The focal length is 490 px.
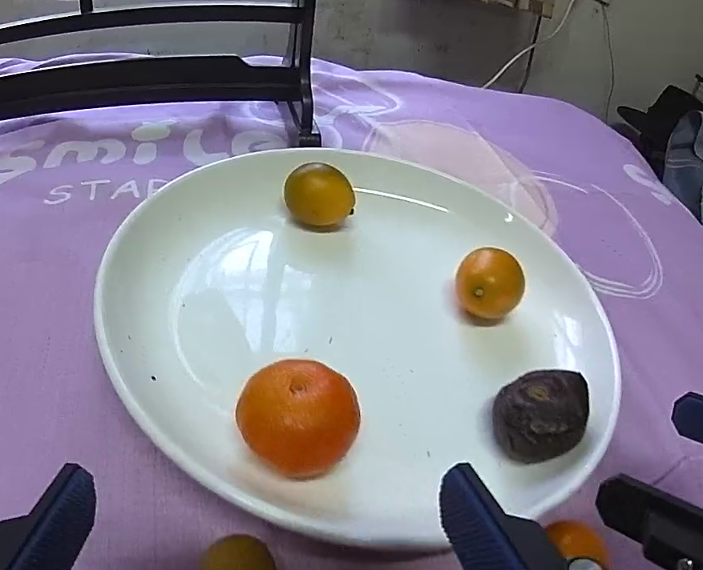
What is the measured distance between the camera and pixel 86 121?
35.8cm

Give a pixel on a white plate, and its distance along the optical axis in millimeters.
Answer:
(194, 311), 226 millimeters

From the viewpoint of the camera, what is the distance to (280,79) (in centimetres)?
37.7

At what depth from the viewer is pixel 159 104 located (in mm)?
394

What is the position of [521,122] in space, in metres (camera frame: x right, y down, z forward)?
(0.187, -0.176, 0.493)

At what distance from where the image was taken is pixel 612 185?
0.434m

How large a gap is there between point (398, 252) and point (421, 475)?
5.60 inches

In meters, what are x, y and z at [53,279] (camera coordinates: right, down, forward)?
(-0.156, -0.006, 0.227)

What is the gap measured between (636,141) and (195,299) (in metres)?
1.269

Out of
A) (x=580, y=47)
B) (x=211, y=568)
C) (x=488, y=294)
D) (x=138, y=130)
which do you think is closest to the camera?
(x=211, y=568)

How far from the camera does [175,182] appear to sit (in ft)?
0.850

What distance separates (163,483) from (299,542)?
0.056 metres

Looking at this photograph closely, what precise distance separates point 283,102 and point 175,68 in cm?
9.3

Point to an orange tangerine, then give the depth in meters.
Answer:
(298,415), 0.157 meters

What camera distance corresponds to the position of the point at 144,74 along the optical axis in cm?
35.0

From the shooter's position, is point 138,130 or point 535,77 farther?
point 535,77

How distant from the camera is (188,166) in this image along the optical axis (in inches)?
12.75

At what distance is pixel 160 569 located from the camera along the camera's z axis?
14.1 centimetres

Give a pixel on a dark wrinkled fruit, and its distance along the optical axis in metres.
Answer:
(540, 415), 0.190 metres

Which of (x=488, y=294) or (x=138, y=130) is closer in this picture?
(x=488, y=294)
